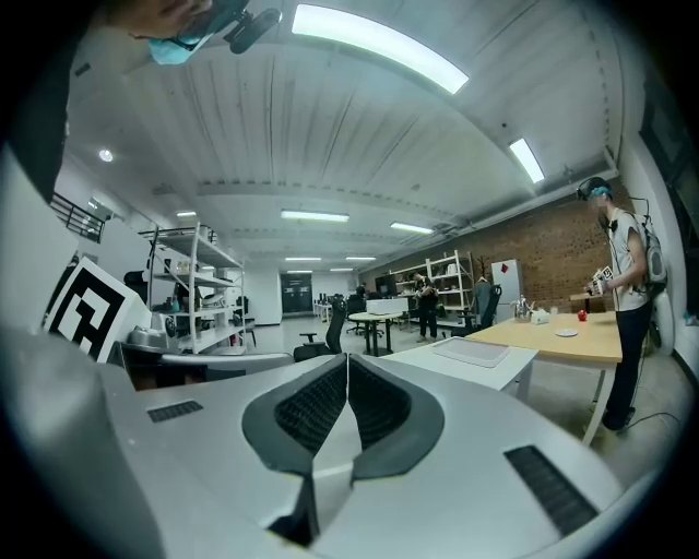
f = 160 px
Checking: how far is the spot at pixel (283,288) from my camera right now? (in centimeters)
659 centimeters

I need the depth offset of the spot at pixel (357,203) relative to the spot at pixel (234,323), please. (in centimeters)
-58 centimeters

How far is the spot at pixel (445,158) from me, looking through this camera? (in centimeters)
182 centimeters

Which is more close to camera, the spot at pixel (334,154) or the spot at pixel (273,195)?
The spot at pixel (334,154)

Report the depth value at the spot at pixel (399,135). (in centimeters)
151 centimeters

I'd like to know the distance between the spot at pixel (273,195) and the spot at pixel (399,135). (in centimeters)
188 centimeters

